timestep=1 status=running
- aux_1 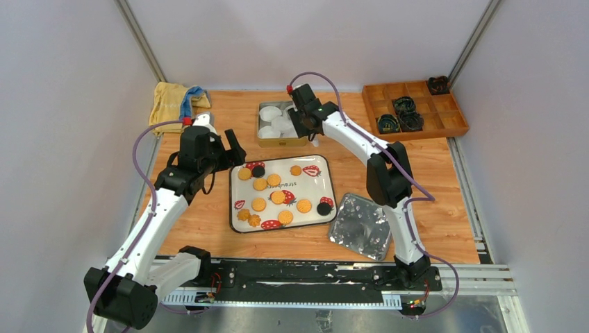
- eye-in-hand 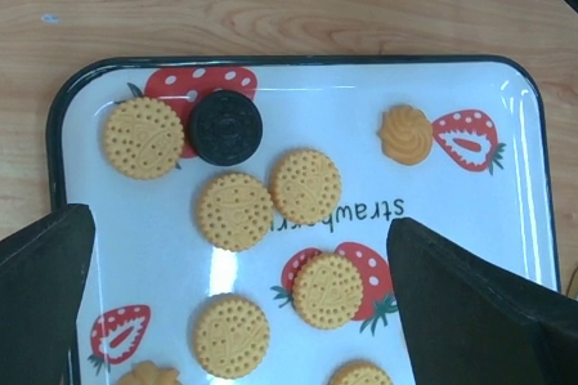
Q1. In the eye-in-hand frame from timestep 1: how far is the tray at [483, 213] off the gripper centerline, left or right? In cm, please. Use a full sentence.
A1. The lateral move that lines the hand up with the tray at [483, 213] is 17.7 cm right.

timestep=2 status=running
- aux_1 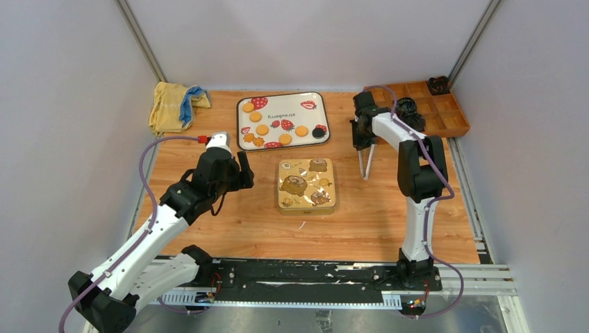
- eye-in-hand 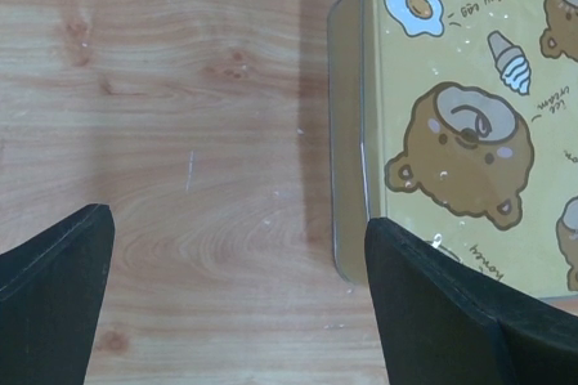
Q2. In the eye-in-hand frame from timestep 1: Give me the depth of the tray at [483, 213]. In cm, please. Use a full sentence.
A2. Seen from the camera, the tray at [483, 213] lies at a depth of 40.9 cm.

